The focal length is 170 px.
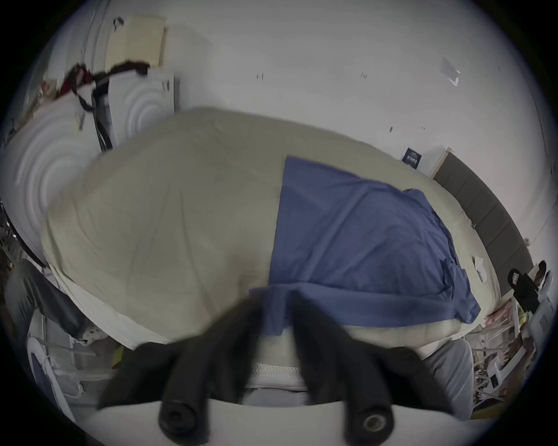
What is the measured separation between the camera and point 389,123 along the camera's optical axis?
85.9 centimetres

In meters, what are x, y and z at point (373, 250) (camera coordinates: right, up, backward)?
(0.184, -0.053, -0.289)

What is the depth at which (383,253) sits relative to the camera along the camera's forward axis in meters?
0.289

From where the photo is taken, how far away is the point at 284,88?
822 millimetres

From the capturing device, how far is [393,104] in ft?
2.465

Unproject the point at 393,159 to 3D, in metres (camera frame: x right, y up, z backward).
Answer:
(0.745, 0.419, -0.860)

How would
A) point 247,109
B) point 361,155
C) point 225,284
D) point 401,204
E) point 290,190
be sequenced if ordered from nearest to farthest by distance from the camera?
point 225,284
point 290,190
point 401,204
point 361,155
point 247,109

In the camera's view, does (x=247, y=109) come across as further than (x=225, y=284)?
Yes

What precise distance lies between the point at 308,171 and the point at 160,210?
369mm

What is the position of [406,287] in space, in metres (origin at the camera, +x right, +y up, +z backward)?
(0.243, -0.123, -0.240)

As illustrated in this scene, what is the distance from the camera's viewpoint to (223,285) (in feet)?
0.647

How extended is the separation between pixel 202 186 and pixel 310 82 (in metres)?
0.999

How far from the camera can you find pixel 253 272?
218 mm

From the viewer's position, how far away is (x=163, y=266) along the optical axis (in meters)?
0.192

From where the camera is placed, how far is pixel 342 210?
0.351 meters

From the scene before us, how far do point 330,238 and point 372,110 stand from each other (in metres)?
1.104

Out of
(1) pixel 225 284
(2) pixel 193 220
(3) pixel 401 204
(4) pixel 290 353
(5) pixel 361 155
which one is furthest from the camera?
(5) pixel 361 155

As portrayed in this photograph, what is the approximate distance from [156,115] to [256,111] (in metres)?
0.666

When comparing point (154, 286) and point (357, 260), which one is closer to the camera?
point (154, 286)

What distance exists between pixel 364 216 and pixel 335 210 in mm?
78

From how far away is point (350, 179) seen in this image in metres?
0.457

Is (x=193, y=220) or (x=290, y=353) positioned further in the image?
(x=193, y=220)

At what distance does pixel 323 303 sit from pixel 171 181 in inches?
14.80
